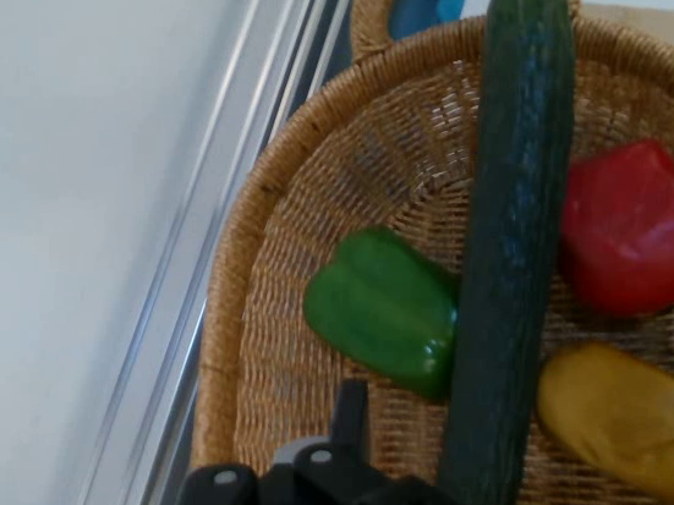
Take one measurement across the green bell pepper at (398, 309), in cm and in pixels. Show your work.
True size ≈ 5.7 cm
Edge pixels: (361, 362), (432, 262)
Size in pixels = √((432 - 361)² + (362 - 262)²) = 123 px
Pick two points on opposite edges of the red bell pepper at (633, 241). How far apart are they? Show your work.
True size ≈ 7.0 cm
Edge pixels: (600, 155), (660, 309)
Size in pixels = √((660 - 600)² + (309 - 155)²) = 165 px
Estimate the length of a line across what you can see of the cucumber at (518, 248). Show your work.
True size ≈ 3.5 cm
Edge pixels: (466, 243), (556, 252)
Size in pixels = √((556 - 466)² + (252 - 243)²) = 90 px
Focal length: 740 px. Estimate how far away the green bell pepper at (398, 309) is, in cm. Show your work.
Distance from the camera = focal length × true size / size in pixels = 740 × 5.7 / 123 = 34.3 cm
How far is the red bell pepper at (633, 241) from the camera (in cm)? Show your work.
Distance from the camera = focal length × true size / size in pixels = 740 × 7.0 / 165 = 31.4 cm
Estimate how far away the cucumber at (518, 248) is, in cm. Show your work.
Distance from the camera = focal length × true size / size in pixels = 740 × 3.5 / 90 = 28.8 cm
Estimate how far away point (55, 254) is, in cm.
47.5
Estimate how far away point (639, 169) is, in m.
0.310
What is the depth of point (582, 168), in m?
0.322
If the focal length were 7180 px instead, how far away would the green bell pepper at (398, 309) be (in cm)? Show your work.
Distance from the camera = focal length × true size / size in pixels = 7180 × 5.7 / 123 = 332.7 cm
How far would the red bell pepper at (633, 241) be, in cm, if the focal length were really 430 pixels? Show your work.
Distance from the camera = focal length × true size / size in pixels = 430 × 7.0 / 165 = 18.2 cm
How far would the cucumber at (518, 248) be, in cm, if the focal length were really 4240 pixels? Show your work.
Distance from the camera = focal length × true size / size in pixels = 4240 × 3.5 / 90 = 164.9 cm
